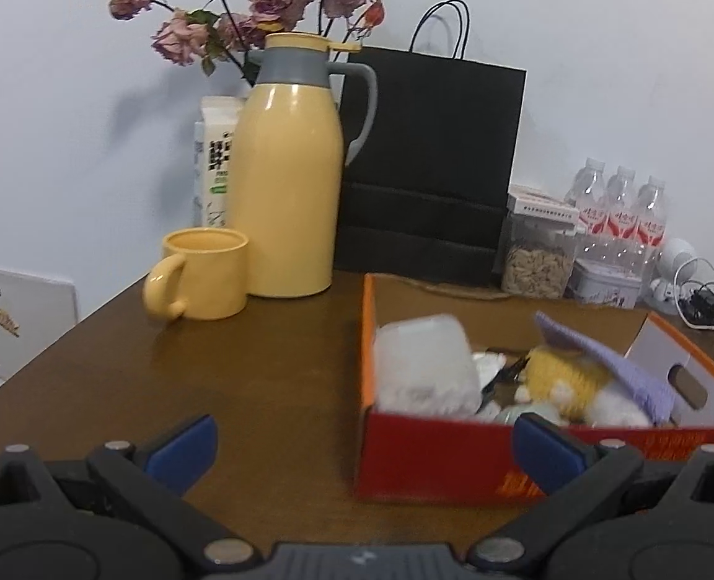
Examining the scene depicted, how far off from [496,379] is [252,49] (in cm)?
45.9

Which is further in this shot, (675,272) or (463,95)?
(675,272)

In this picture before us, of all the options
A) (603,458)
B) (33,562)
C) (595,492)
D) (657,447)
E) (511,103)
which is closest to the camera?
(33,562)

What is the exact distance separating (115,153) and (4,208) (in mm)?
373

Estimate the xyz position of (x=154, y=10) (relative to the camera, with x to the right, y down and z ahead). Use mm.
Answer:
(-371, -513, 674)

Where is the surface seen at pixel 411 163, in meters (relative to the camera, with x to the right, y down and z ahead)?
(0.076, -0.177, 0.627)

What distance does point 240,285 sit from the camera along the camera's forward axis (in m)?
0.49

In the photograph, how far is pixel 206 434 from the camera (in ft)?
0.40

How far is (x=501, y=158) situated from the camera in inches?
23.66

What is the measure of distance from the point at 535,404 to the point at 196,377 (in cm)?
27.8

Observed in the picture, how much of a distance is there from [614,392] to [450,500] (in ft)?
0.54

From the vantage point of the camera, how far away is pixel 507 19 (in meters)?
0.63

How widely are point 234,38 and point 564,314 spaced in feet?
1.79

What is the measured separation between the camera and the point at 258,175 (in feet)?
1.63

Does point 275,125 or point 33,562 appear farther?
point 275,125

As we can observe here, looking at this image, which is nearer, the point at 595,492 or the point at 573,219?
the point at 595,492

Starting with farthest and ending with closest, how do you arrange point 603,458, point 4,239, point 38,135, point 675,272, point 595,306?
point 4,239
point 38,135
point 675,272
point 595,306
point 603,458

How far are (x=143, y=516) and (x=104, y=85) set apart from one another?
910mm

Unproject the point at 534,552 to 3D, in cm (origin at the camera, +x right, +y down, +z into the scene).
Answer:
(2.6, 3.9, 5.7)

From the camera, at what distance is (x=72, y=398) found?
0.31 metres

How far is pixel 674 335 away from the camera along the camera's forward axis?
398 mm

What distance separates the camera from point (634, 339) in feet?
1.51

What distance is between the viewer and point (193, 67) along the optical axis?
0.71m
